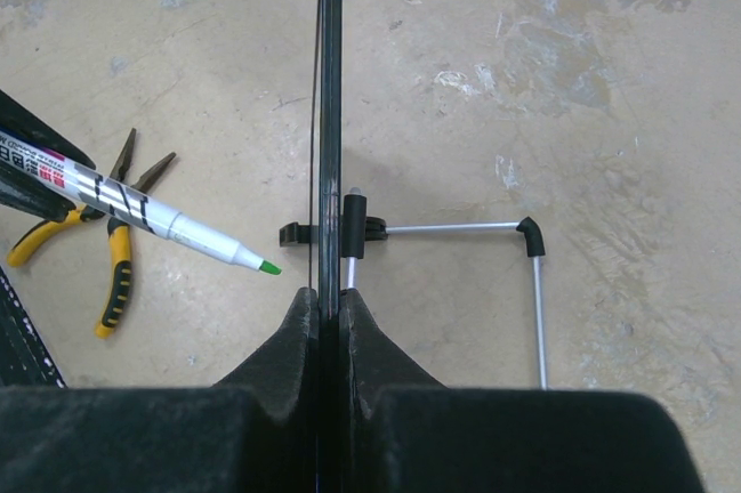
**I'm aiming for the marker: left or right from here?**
left

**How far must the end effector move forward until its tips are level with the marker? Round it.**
Around 3 centimetres to go.

